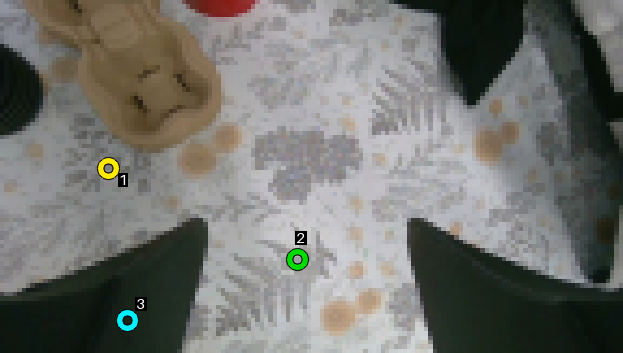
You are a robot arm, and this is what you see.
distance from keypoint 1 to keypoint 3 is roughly 12.7 inches
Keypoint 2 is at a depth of 15.3 inches.
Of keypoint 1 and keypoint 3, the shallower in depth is keypoint 3.
